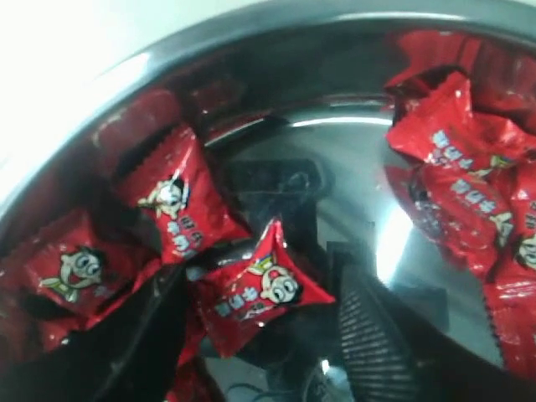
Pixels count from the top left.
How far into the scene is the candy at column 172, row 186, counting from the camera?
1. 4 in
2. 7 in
1. 4 in
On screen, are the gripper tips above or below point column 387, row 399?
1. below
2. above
2. above
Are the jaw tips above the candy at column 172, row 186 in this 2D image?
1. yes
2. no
2. no
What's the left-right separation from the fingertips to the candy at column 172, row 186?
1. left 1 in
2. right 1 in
1. left 1 in
